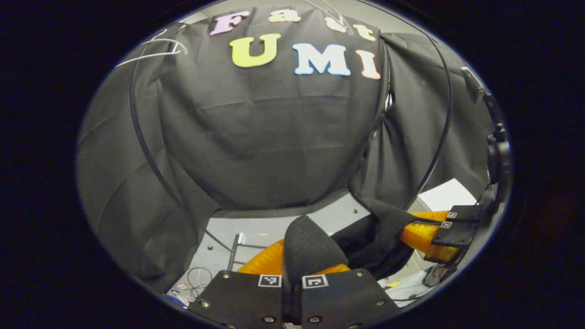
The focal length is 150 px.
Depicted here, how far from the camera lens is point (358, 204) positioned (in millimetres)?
1042

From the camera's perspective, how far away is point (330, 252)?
9.1cm

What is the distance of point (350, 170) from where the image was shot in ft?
3.303

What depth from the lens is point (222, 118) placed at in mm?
664

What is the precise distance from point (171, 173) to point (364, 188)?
1.338 m

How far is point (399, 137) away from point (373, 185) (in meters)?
0.467

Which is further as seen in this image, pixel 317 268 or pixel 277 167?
pixel 277 167

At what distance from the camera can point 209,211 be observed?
0.951 m

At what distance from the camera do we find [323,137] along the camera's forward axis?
0.792 metres

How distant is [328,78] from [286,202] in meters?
0.935

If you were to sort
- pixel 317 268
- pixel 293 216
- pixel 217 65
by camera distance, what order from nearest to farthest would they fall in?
pixel 317 268, pixel 217 65, pixel 293 216

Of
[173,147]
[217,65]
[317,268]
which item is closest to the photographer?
[317,268]

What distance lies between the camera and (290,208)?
1026 mm

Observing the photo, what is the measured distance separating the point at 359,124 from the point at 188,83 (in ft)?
3.501

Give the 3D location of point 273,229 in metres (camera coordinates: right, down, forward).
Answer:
(-0.122, 0.474, 0.901)

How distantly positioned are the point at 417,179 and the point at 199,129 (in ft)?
4.761

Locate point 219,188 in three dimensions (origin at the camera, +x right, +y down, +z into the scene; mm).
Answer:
(-477, 158, 864)

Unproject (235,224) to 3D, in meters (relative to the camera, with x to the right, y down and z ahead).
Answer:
(-0.410, 0.472, 0.931)

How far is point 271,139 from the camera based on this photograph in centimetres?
75.9

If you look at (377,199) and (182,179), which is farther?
(377,199)

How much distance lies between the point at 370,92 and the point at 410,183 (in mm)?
775

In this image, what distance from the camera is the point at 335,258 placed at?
3.33 inches

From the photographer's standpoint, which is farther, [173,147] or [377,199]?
[377,199]
